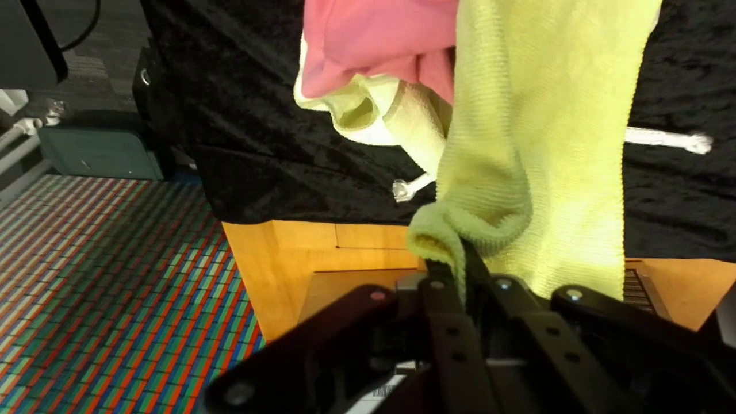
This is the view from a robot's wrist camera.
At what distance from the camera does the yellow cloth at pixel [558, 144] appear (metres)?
0.168 m
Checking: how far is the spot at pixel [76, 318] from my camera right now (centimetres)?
104.5 cm
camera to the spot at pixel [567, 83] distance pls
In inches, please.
6.5 in
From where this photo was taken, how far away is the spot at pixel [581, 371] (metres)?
0.083 m
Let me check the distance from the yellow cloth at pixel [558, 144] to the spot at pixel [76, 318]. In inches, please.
48.2 in
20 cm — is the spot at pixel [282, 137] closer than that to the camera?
no
